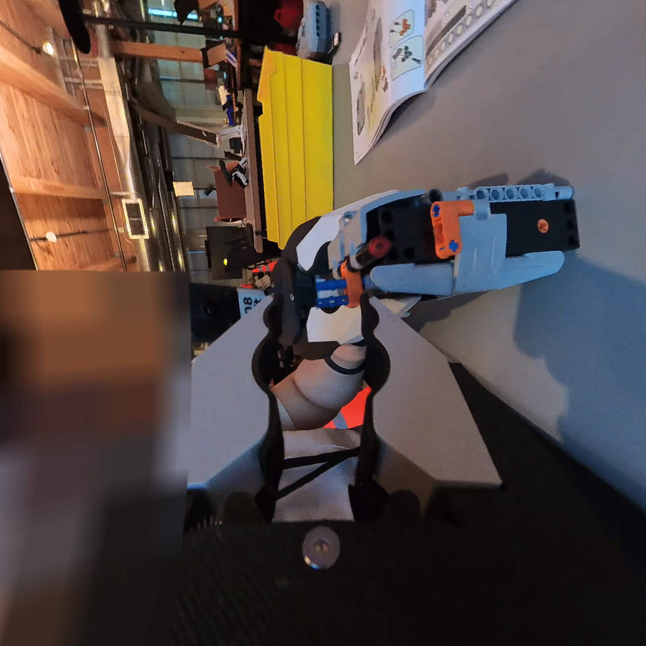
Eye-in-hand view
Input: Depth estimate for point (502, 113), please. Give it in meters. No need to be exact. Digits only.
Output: 0.19
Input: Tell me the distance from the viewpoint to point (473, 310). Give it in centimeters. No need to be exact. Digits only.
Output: 23
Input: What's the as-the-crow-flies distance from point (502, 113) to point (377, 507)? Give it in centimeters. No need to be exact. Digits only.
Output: 32
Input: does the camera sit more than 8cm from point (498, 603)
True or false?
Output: False.
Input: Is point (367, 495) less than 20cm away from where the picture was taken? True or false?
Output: False.
